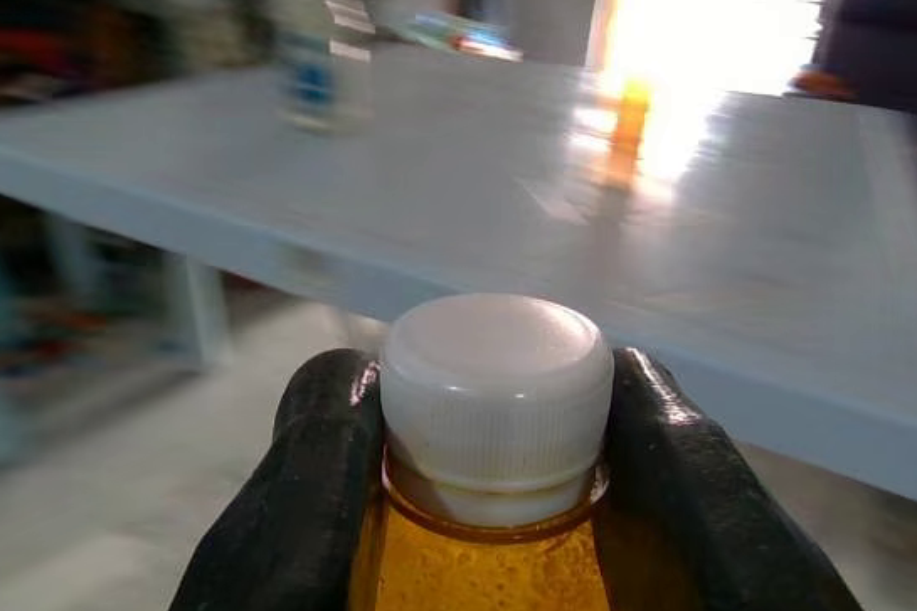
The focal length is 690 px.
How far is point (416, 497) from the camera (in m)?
0.080
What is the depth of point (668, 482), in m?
0.068
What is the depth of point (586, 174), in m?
0.565
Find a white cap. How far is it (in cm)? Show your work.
Location: (493, 381)
Edges: (384, 410), (608, 410)
Size in pixels = 608 − 384 = 224 px
True size ≈ 2.6 cm
Distance = focal length × true size ÷ size in pixels = 690 × 2.6 ÷ 224 = 8.0 cm
